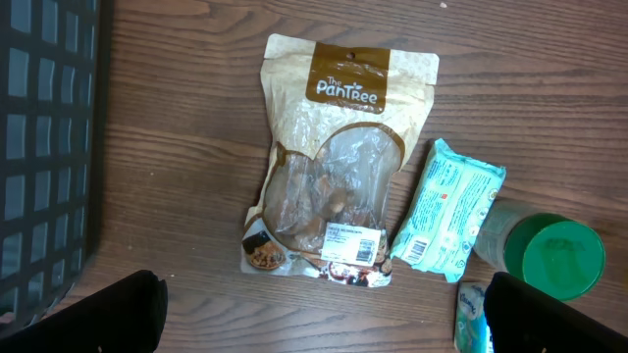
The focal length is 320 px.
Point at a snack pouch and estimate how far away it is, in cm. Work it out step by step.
Position in the image: (349, 94)
Opposite edges: (323, 278), (352, 48)
Apparent span = √((352 - 323)² + (278 - 48)²) = 232 px
Physical span ≈ 21.5 cm
Distance from the camera = focal length · physical span / apparent span = 320 · 21.5 / 232 = 29.7 cm
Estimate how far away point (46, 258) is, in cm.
22.3
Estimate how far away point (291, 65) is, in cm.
28.2
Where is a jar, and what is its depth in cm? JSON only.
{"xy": [535, 244], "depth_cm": 24.2}
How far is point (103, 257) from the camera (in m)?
0.317
